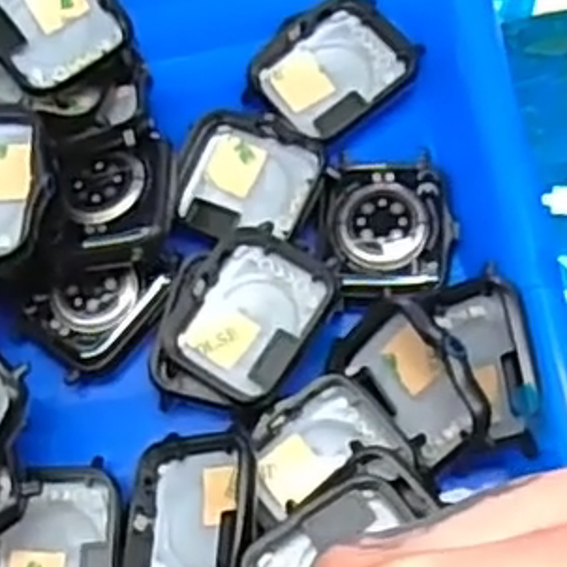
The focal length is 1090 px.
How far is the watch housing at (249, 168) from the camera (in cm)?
31.4
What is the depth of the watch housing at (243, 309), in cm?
29.1
